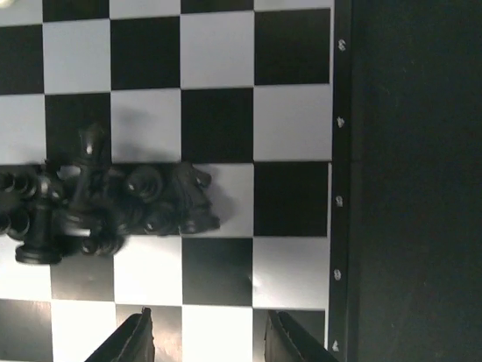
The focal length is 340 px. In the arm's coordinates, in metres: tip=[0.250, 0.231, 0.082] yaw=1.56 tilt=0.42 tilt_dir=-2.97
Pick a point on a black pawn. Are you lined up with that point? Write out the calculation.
Black pawn: pixel (22, 184)
Where the gripper would land: (218, 280)
Gap right in the picture ≈ -0.085 m
Gap up in the picture ≈ 0.044 m
Picture right, in the arm's axes = (cos(yaw), sin(yaw)) = (cos(1.56), sin(1.56)) = (0.011, 1.000)
Picture up, in the arm's axes = (-sin(yaw), cos(yaw)) = (-1.000, 0.011)
Move = gap right × picture right + gap up × picture up = -0.085 × (0.011, 1.000) + 0.044 × (-1.000, 0.011) = (-0.045, -0.085) m
Goal = tip + move = (0.250, 0.231) + (-0.045, -0.085) = (0.205, 0.146) m
Length of the move = √((-0.045)² + (-0.085)²) = 0.096 m
Lined up (within 0.02 m)? 0.096 ≥ 0.02, so no
